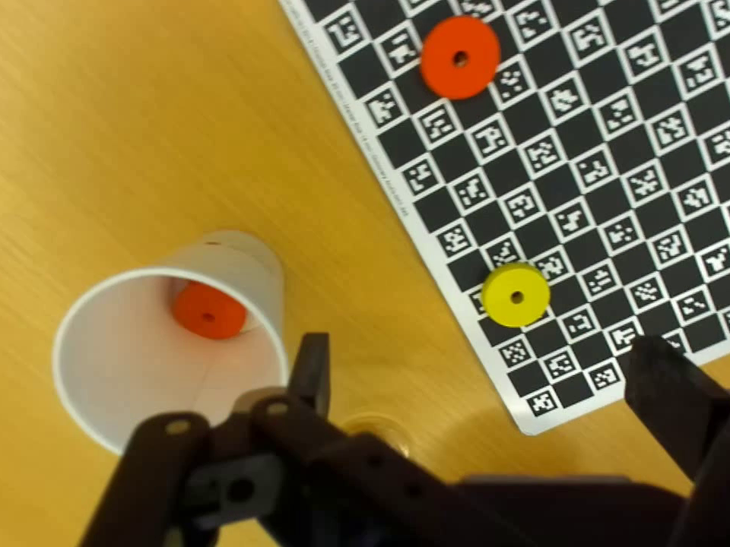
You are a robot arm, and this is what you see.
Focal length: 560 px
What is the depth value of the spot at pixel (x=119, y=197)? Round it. 30 centimetres from the camera.
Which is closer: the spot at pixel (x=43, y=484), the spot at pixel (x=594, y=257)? Going with the spot at pixel (x=594, y=257).
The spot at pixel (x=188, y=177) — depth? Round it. About 30 centimetres from the camera.
